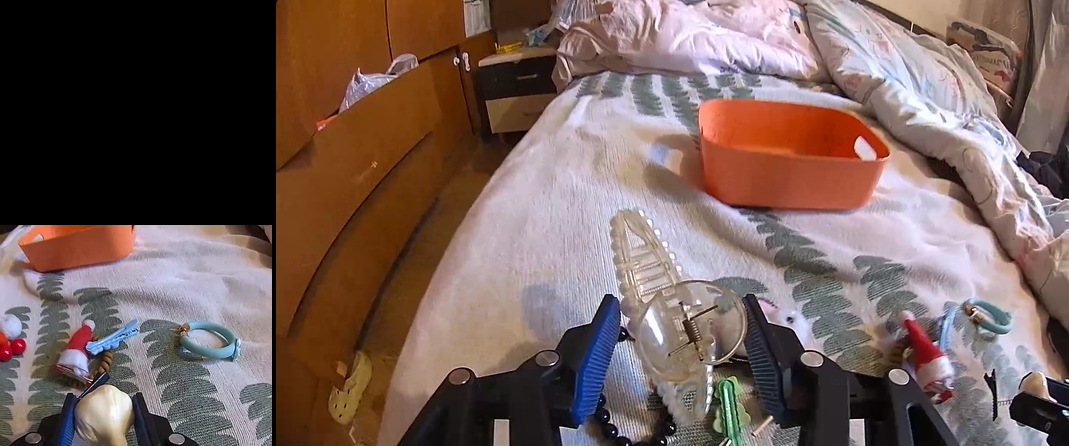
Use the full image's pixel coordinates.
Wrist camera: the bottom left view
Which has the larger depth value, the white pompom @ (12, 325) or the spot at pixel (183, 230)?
spot at pixel (183, 230)
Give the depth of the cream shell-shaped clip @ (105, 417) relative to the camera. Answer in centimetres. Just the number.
9.3
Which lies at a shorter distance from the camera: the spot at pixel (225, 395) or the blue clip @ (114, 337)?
spot at pixel (225, 395)
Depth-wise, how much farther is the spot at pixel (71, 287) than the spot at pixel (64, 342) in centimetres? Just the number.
4.0
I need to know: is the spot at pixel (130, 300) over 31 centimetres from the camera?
nope
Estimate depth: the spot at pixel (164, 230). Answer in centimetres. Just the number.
38.1
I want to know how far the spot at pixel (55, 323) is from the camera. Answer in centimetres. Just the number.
25.6
